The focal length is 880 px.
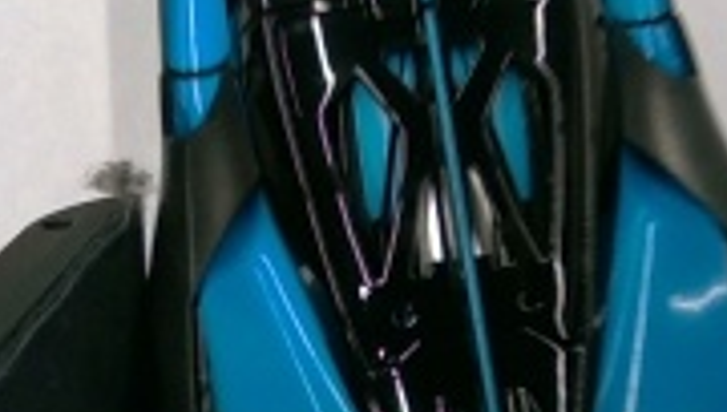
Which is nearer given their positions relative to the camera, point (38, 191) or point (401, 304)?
point (401, 304)

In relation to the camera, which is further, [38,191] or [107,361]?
[38,191]

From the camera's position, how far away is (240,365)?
0.253 feet

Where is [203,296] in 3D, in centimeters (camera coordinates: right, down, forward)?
(-1.4, 0.8, 8.0)

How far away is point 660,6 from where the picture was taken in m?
0.091

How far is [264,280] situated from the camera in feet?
0.261

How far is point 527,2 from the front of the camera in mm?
84

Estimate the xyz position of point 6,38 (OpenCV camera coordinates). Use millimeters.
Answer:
(-54, -26, 134)

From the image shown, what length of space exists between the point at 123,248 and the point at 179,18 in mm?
26

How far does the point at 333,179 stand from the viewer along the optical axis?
8.2 centimetres

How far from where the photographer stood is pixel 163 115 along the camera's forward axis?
90 mm

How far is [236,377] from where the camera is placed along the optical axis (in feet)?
0.252

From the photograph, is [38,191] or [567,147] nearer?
[567,147]

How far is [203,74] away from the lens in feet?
0.293

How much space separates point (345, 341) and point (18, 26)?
86 millimetres

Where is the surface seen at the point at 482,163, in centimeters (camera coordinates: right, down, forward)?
(1.1, -0.4, 8.1)

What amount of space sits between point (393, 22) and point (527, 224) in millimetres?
23

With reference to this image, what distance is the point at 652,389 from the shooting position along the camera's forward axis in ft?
0.246

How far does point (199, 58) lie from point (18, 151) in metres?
0.049

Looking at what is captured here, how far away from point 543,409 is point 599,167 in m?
0.023
